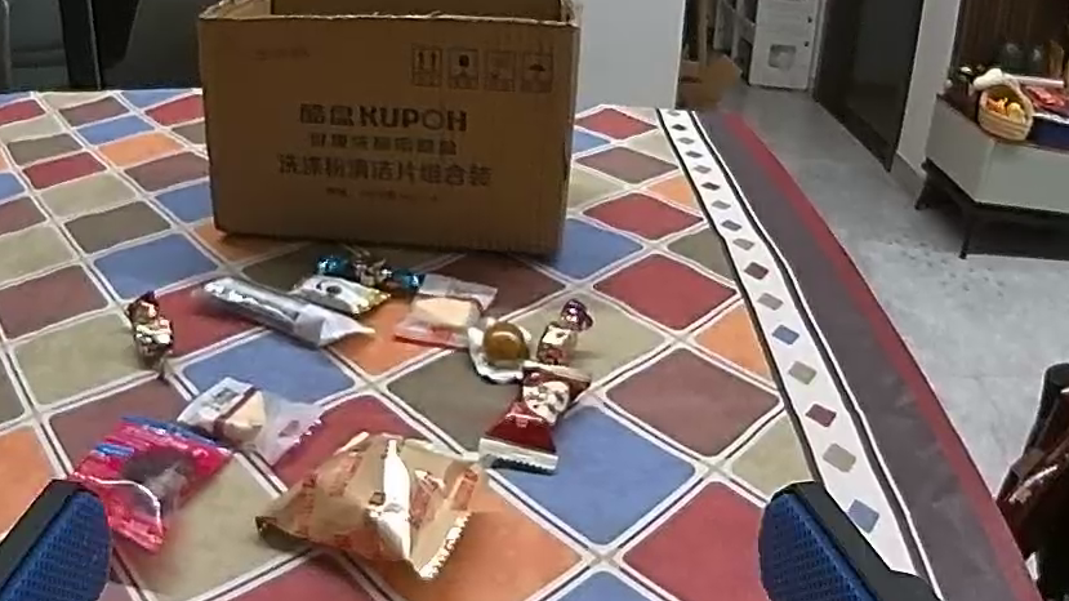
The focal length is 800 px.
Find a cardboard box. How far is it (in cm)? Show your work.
Position in the image: (369, 114)
Edges: (205, 103), (573, 123)
Apparent size = sqrt((573 - 205)^2 + (123 - 103)^2) = 369 px
True size: about 22.8 cm
Distance = focal length * true size / apparent size = 800 * 22.8 / 369 = 49.4 cm
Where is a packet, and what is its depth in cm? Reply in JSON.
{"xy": [139, 468], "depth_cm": 30.8}
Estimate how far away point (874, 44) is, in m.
2.852
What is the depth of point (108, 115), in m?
0.777
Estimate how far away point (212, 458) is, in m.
0.331
